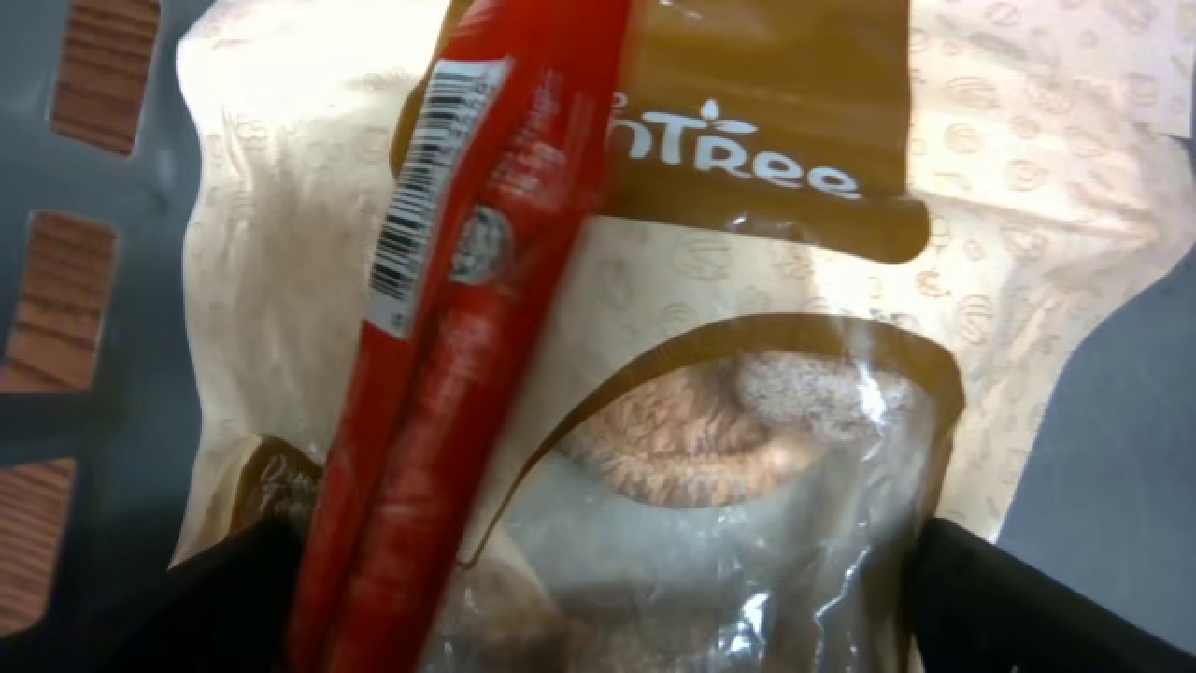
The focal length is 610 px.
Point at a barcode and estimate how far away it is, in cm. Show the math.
Pixel: (462, 83)
Edge pixels: (375, 324), (472, 63)
Apparent span = √((472 - 375)² + (324 - 63)²) = 278 px
Actual span ≈ 3.1 cm
Distance from the camera = focal length × actual span / apparent span = 610 × 3.1 / 278 = 6.8 cm
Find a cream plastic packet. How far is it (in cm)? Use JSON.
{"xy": [767, 365], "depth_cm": 7.5}
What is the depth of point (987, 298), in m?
0.081
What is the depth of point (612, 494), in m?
0.079
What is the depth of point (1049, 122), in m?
0.090
